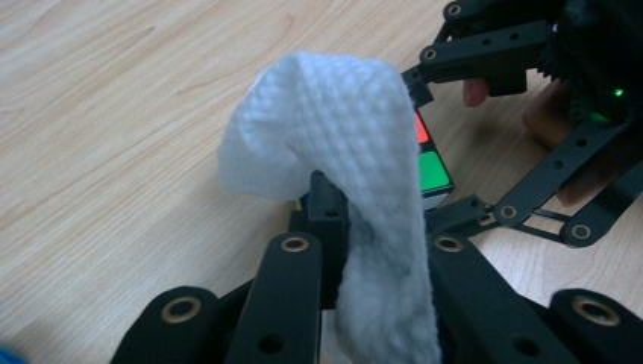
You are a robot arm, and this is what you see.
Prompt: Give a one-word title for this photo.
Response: Gripper

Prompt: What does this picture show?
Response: A black robot gripper holds a white textured cloth, with a colorful puzzle cube partly hidden behind it and another black mechanical arm or gripper nearby.

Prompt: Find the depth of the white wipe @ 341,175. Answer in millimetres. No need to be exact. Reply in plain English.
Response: From the viewpoint of this photo, the white wipe @ 341,175 is 81 millimeters away.

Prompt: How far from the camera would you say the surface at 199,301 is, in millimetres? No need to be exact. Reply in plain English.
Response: Judging by eye, the surface at 199,301 is 62 millimeters from the camera.

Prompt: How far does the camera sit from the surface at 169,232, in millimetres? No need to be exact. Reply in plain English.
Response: In camera coordinates, the surface at 169,232 has a depth of 161 millimeters.

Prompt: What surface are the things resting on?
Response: They are on a light surface with a wood-grain pattern.

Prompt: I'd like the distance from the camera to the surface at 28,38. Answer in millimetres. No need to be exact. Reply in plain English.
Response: The camera is separated from the surface at 28,38 by 211 millimeters.

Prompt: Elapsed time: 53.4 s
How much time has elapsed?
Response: The elapsed time is 53.4 seconds.

